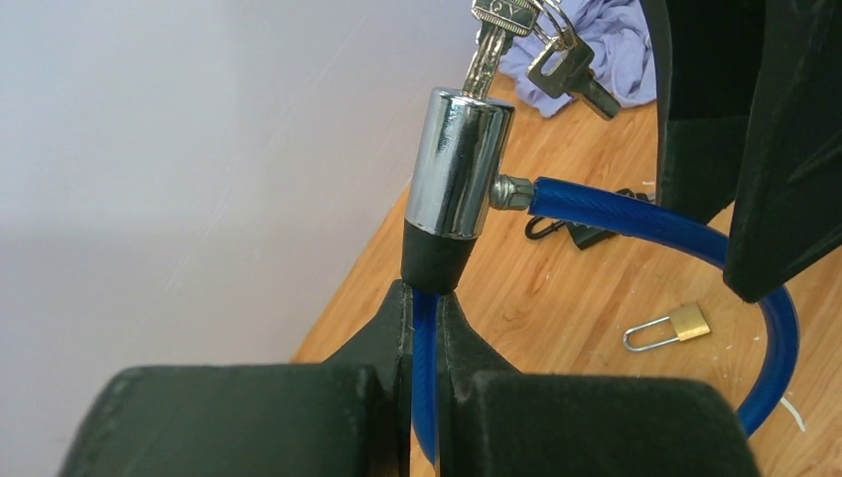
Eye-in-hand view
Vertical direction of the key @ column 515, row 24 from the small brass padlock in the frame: up
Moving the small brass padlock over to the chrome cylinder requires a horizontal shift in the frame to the left.
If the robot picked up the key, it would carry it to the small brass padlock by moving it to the right in the frame.
